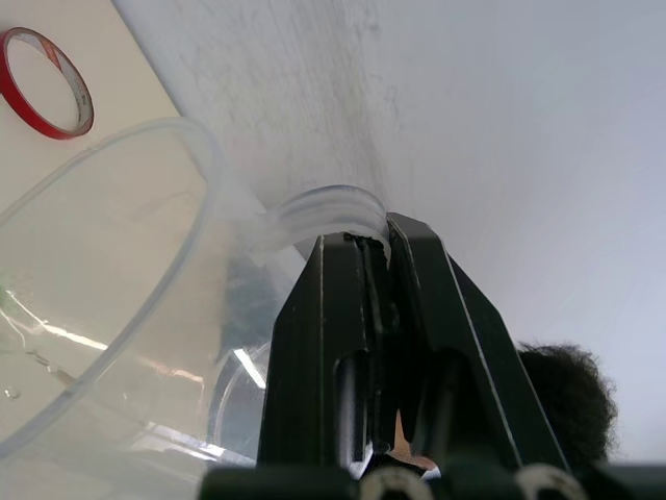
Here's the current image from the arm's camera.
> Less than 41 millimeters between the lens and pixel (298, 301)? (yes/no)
no
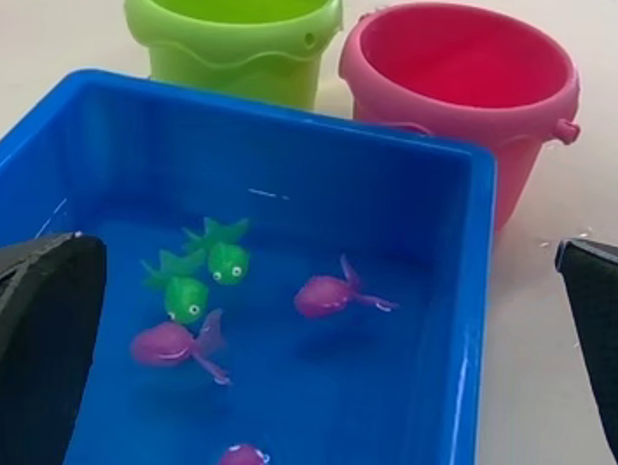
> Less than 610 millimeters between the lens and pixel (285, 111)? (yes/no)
yes
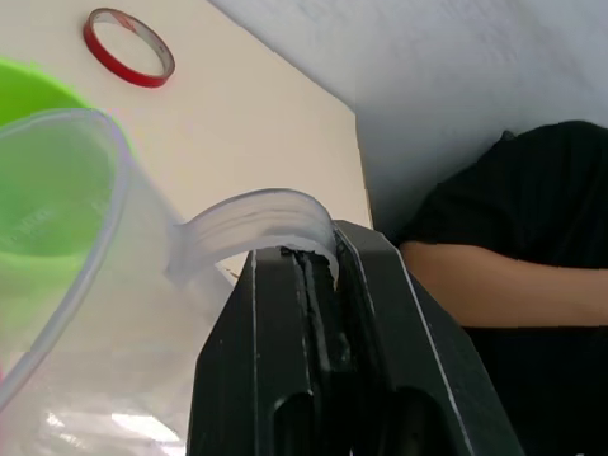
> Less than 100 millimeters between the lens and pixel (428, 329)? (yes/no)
yes
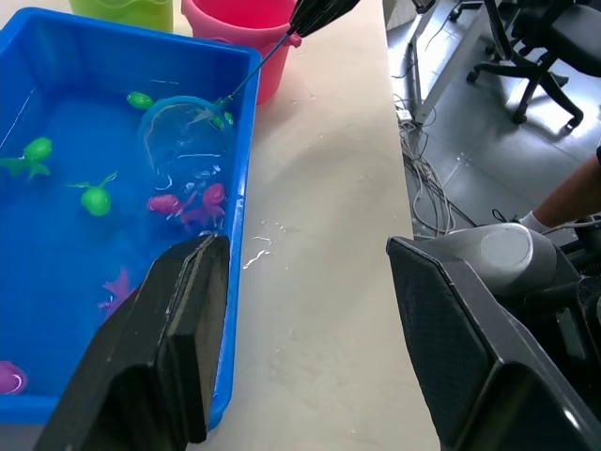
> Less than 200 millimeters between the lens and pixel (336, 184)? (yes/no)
no
